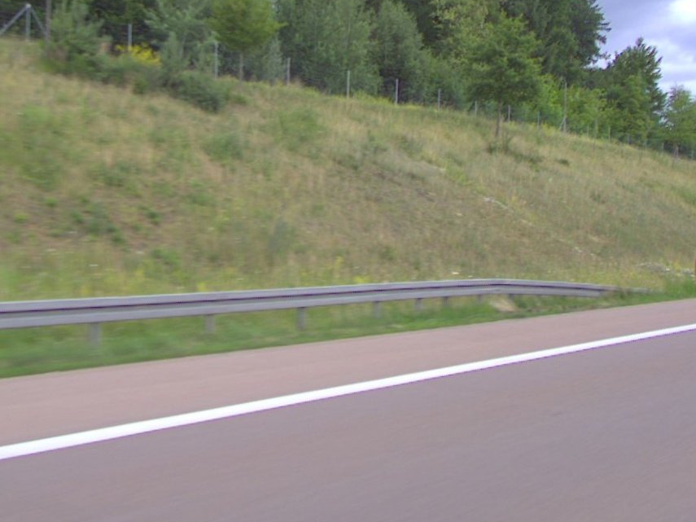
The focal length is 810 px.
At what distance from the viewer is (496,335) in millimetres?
13457

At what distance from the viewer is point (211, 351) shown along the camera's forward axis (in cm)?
1079

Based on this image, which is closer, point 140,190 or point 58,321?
point 58,321

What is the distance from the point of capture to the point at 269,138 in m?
29.3

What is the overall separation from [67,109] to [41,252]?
865 cm

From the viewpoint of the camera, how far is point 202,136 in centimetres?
2599

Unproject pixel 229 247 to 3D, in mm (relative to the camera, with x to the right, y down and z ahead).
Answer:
(-2802, -283, 18898)

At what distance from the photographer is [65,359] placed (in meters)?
9.27

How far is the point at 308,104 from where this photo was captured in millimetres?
38030

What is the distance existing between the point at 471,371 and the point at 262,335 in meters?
3.39

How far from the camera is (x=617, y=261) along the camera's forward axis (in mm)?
34141

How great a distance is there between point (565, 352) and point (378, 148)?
2361 centimetres

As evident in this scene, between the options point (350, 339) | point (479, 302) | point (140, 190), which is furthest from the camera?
point (140, 190)

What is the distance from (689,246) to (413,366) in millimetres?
36899

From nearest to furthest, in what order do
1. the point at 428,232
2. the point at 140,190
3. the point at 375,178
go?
1. the point at 140,190
2. the point at 428,232
3. the point at 375,178

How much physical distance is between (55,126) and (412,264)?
35.3 ft

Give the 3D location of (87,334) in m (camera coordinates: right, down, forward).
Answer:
(-3.40, 0.94, 10.23)

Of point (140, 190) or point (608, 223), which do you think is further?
point (608, 223)

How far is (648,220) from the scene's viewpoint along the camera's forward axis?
149 feet

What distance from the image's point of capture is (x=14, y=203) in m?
16.6

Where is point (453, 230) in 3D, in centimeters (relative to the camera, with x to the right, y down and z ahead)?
(346, -101, 2852)

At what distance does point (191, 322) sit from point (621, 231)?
31.6 metres

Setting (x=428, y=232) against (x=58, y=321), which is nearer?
(x=58, y=321)
